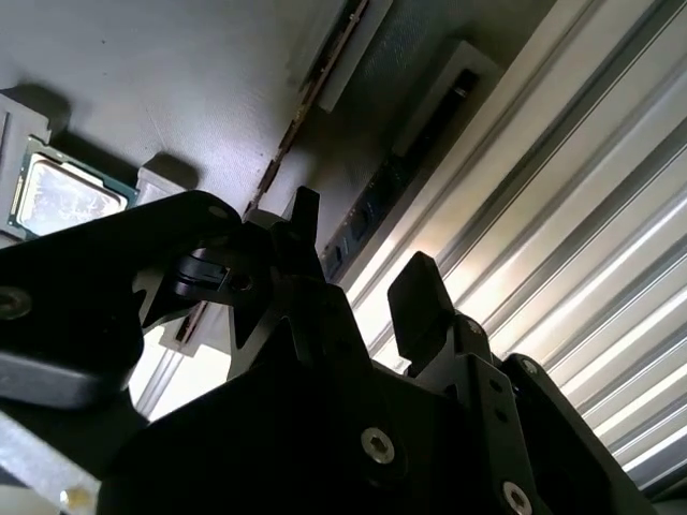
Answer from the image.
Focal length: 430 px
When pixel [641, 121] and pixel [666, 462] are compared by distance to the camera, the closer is pixel [641, 121].
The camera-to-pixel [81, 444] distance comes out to 5.8 cm.
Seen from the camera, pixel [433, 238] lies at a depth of 17.3 cm.
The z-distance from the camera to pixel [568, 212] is 16.7 cm.
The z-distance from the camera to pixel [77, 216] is 14.9 cm.
